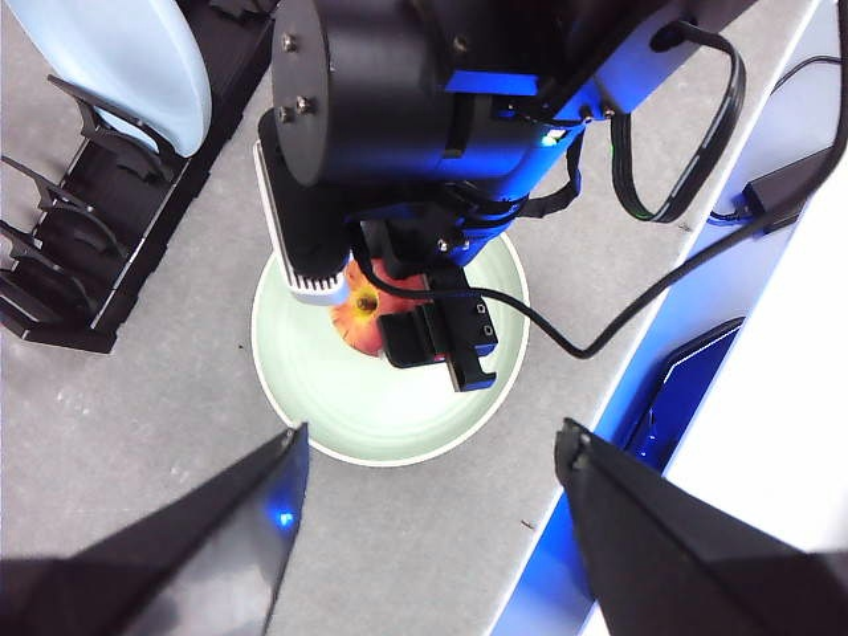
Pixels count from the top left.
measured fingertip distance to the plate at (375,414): 30 cm
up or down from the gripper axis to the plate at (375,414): down
